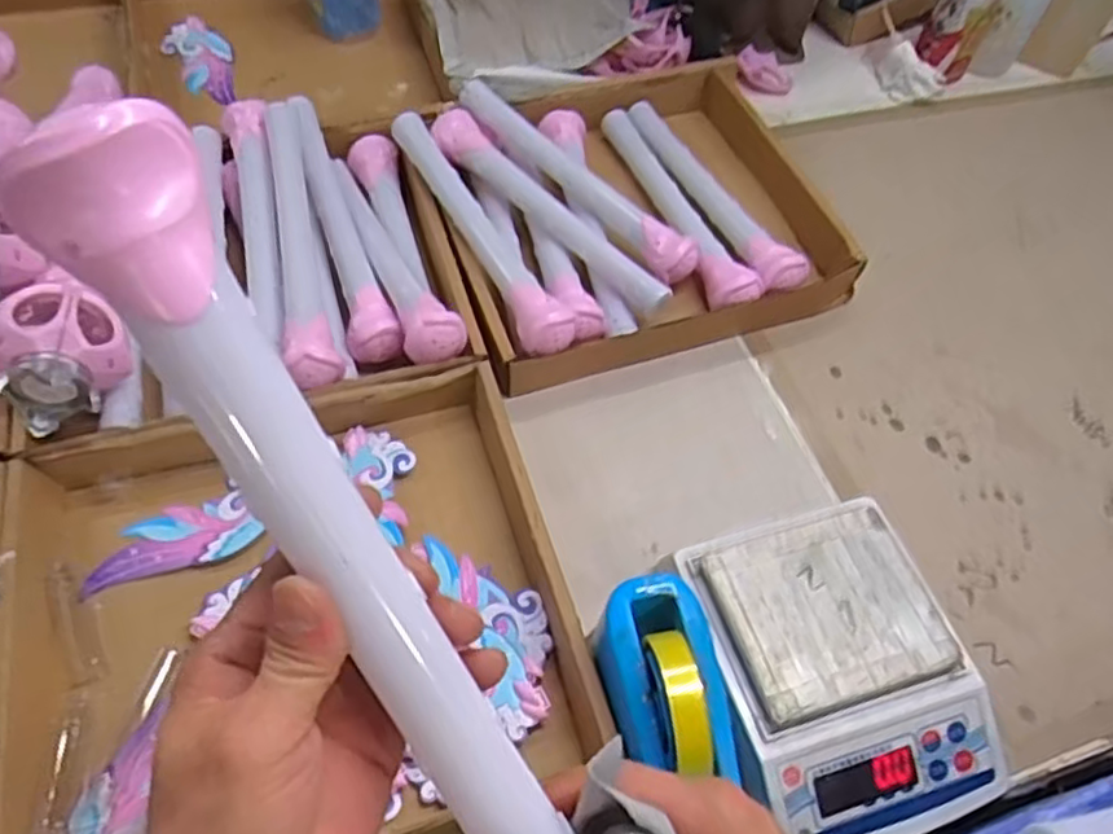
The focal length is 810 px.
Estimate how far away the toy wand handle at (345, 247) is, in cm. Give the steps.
Endpoints: (294, 97), (383, 364)
Actual span ≈ 26.8 cm
Span in the image = sqrt((383 - 294)^2 + (364 - 97)^2) = 281 px
Depth = focal length * actual span / span in the image = 810 * 26.8 / 281 = 77.3 cm
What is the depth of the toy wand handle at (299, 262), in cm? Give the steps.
Endpoints: (267, 105), (320, 386)
Actual span ≈ 26.1 cm
Span in the image = sqrt((320 - 267)^2 + (386 - 105)^2) = 286 px
Depth = focal length * actual span / span in the image = 810 * 26.1 / 286 = 73.9 cm
